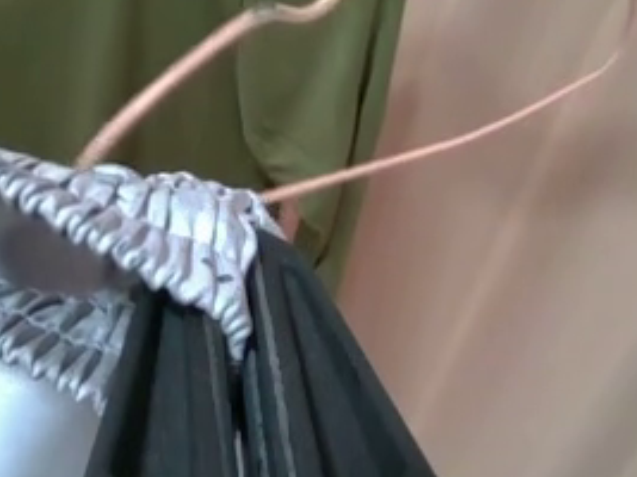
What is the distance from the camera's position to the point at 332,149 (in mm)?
583

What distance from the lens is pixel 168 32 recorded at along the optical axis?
0.552 metres

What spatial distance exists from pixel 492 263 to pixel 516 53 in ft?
0.532

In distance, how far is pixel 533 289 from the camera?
2.072ft

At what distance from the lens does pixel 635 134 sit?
558mm

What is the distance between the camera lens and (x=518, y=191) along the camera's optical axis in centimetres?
59.6

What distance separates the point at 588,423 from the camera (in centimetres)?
67.7

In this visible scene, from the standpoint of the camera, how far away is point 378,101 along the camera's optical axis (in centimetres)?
56.6

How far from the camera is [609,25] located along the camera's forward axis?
52.9 cm

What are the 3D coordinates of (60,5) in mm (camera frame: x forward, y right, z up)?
(500, -170, 155)

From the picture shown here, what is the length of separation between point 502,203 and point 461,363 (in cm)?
15.2

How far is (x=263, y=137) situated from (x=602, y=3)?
235mm

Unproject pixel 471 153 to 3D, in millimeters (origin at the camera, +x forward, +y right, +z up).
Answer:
(589, 105, 59)

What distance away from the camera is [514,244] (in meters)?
0.616

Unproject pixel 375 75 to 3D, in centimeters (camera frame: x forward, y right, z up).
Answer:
(55.7, 3.6, 11.2)
